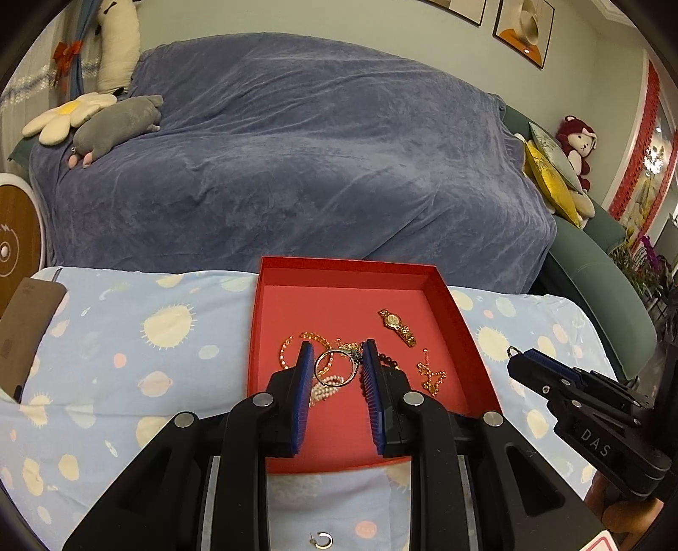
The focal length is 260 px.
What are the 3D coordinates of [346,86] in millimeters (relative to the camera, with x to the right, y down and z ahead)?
(24, -825, 864)

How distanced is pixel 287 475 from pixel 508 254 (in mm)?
1029

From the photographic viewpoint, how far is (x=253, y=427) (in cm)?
6.2

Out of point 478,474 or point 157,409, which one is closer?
point 478,474

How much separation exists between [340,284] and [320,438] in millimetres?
200

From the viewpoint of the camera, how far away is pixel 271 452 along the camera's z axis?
62mm

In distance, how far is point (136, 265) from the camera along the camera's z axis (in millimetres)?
695

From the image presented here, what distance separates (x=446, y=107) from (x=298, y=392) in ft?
4.622

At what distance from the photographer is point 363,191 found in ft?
2.318

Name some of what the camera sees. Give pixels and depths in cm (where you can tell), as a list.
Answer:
- blue cover (297, 170): 67.0 cm
- small hoop (324, 539)
- gold necklace (430, 375)
- red tray (339, 271): 34.0 cm
- brown card (26, 318)
- silver ring (335, 368)

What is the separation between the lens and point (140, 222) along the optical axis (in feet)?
2.046

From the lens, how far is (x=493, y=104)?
1.073 metres

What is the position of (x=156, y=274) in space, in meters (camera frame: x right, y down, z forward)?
(-0.258, -0.015, 0.303)

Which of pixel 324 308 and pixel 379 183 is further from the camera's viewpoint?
pixel 379 183

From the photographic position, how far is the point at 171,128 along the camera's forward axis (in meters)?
0.780

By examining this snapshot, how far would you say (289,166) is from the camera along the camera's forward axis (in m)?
0.667
